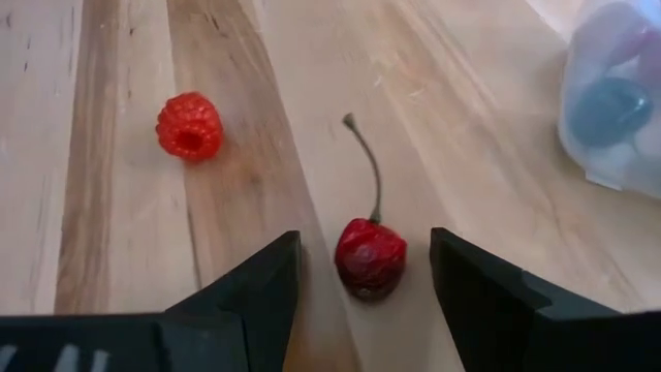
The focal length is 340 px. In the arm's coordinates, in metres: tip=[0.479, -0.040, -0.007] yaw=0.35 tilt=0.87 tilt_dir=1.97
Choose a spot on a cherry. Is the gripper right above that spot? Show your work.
Cherry: at (369, 256)
Going straight down, the gripper lands at: (369, 244)
Offset right in the picture ≈ -0.001 m
Offset up in the picture ≈ -0.007 m
Picture right, in the arm's axes = (cos(yaw), sin(yaw)) = (cos(0.35), sin(0.35)) = (0.939, 0.343)
Picture up, in the arm's axes = (-sin(yaw), cos(yaw)) = (-0.343, 0.939)
Move = offset right · picture right + offset up · picture up = -0.001 · (0.939, 0.343) + (-0.007) · (-0.343, 0.939) = (0.001, -0.007) m
New position = tip + move = (0.479, -0.040) + (0.001, -0.007) = (0.480, -0.047) m
Length of the move = √(0.001² + (-0.007)²) = 0.007 m
Lined up (within 0.02 m)? 0.007 < 0.02, so yes
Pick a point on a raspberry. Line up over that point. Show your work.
Raspberry: at (190, 126)
Going straight down, the gripper lands at: (369, 244)
Offset right in the picture ≈ -0.061 m
Offset up in the picture ≈ 0.038 m
Picture right, in the arm's axes = (cos(yaw), sin(yaw)) = (cos(0.35), sin(0.35)) = (0.939, 0.343)
Picture up, in the arm's axes = (-sin(yaw), cos(yaw)) = (-0.343, 0.939)
Move = offset right · picture right + offset up · picture up = -0.061 · (0.939, 0.343) + 0.038 · (-0.343, 0.939) = (-0.070, 0.015) m
New position = tip + move = (0.479, -0.040) + (-0.070, 0.015) = (0.409, -0.025) m
Length of the move = √((-0.070)² + 0.015²) = 0.072 m
Lined up before moving (within 0.02 m)? 0.072 ≥ 0.02, so no
